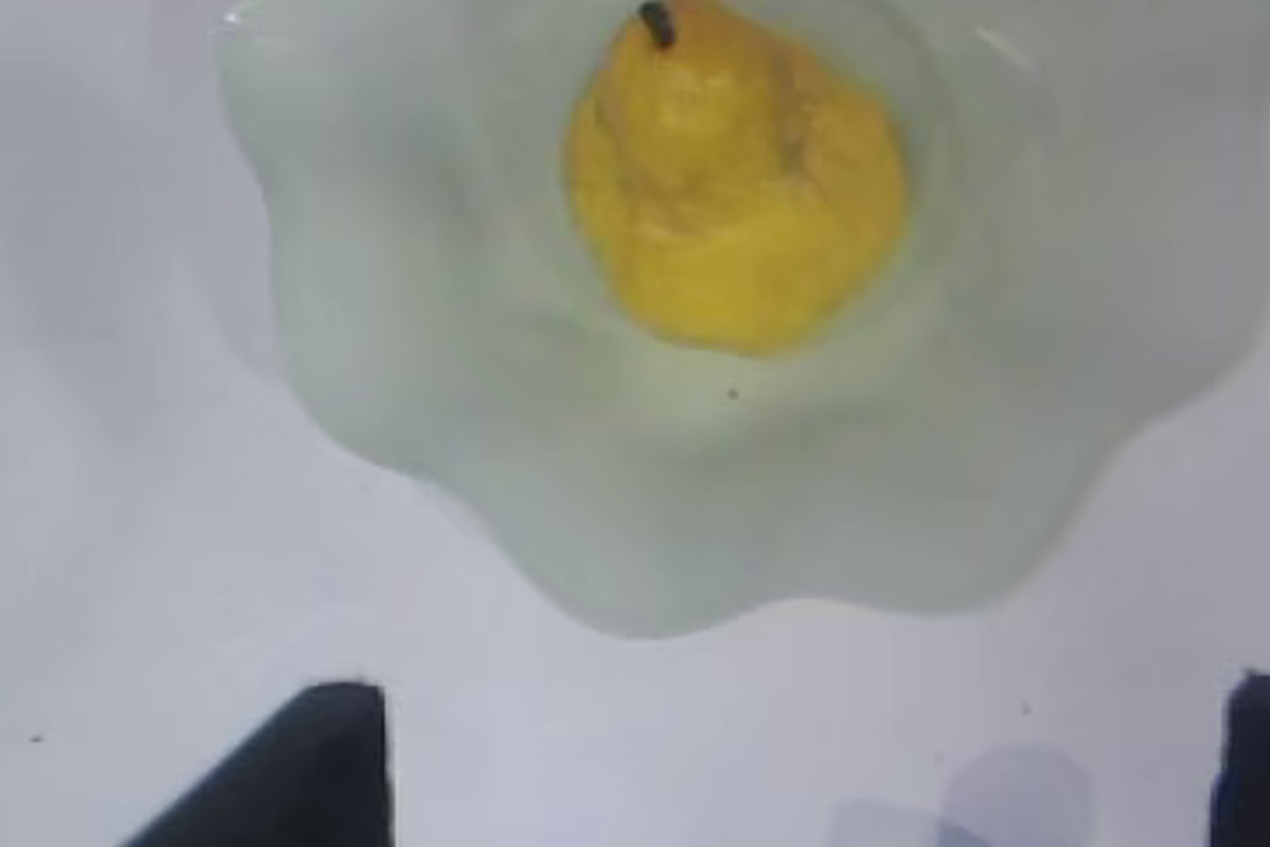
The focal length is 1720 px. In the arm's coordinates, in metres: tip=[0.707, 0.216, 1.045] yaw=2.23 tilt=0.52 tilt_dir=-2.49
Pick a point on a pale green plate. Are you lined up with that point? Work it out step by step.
Pale green plate: at (1051, 411)
Going straight down, the gripper lands at: (778, 674)
Offset right in the picture ≈ 0.055 m
Offset up in the picture ≈ 0.055 m
Picture right, in the arm's axes = (cos(yaw), sin(yaw)) = (cos(2.23), sin(2.23)) = (-0.612, 0.790)
Picture up, in the arm's axes = (-sin(yaw), cos(yaw)) = (-0.790, -0.612)
Move = offset right · picture right + offset up · picture up = 0.055 · (-0.612, 0.790) + 0.055 · (-0.790, -0.612) = (-0.077, 0.010) m
Goal = tip + move = (0.707, 0.216) + (-0.077, 0.010) = (0.630, 0.226) m
Length of the move = √((-0.077)² + 0.010²) = 0.078 m
Lined up (within 0.02 m)? 0.078 ≥ 0.02, so no
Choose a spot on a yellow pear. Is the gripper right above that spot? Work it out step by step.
Yellow pear: at (732, 194)
Going straight down, the gripper lands at: (778, 674)
Offset right in the picture ≈ -0.010 m
Offset up in the picture ≈ 0.092 m
Picture right, in the arm's axes = (cos(yaw), sin(yaw)) = (cos(2.23), sin(2.23)) = (-0.612, 0.790)
Picture up, in the arm's axes = (-sin(yaw), cos(yaw)) = (-0.790, -0.612)
Move = offset right · picture right + offset up · picture up = -0.010 · (-0.612, 0.790) + 0.092 · (-0.790, -0.612) = (-0.067, -0.064) m
Goal = tip + move = (0.707, 0.216) + (-0.067, -0.064) = (0.640, 0.152) m
Length of the move = √((-0.067)² + (-0.064)²) = 0.093 m
Lined up (within 0.02 m)? 0.093 ≥ 0.02, so no
